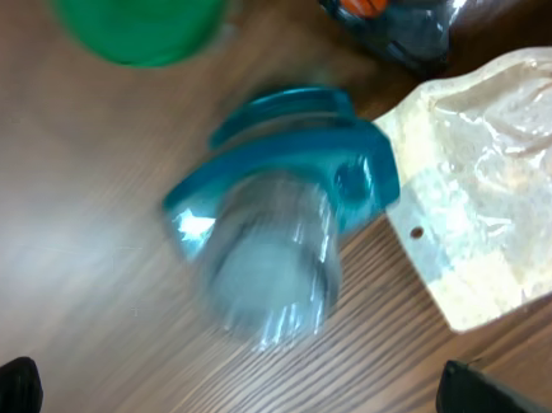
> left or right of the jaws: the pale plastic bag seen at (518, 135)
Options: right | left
right
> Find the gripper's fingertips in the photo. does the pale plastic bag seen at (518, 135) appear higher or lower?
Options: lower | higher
higher
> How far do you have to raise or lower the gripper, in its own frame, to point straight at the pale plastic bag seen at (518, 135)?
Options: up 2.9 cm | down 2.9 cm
up 2.9 cm
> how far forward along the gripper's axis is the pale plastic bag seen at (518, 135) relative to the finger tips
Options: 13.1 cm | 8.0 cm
13.1 cm
